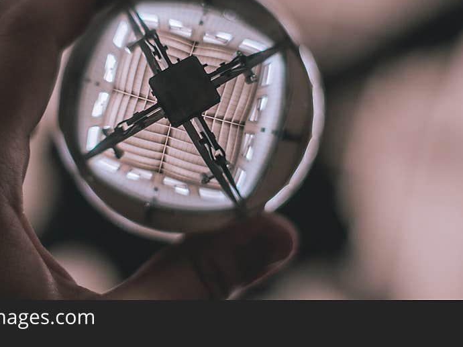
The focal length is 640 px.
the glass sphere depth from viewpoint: 17.6 centimetres
